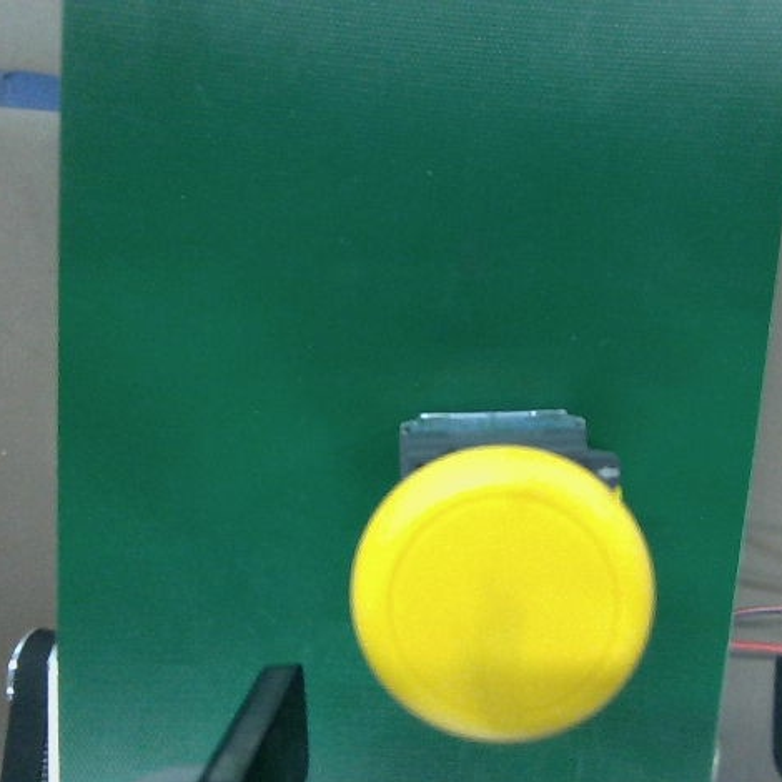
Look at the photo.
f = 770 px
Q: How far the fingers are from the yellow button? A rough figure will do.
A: 44 millimeters.
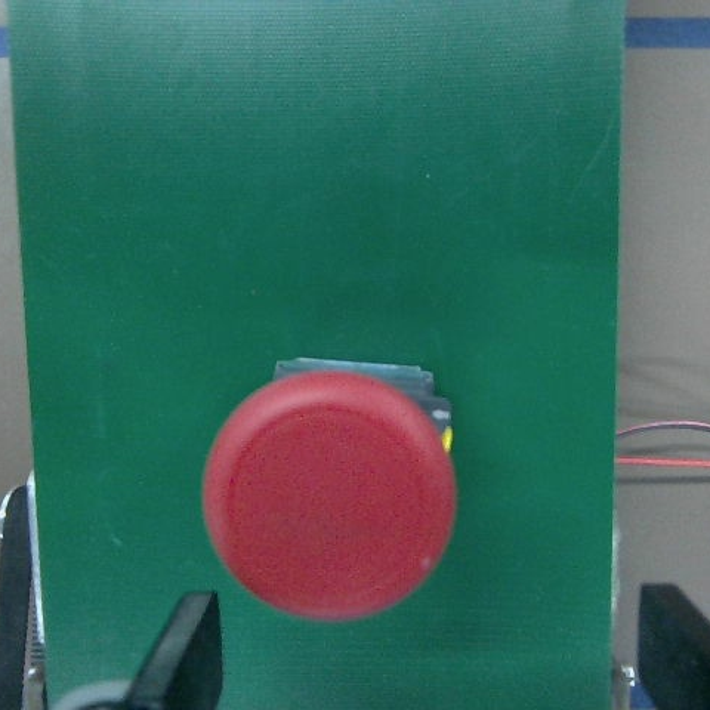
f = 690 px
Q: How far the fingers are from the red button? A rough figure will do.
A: 46 millimeters.
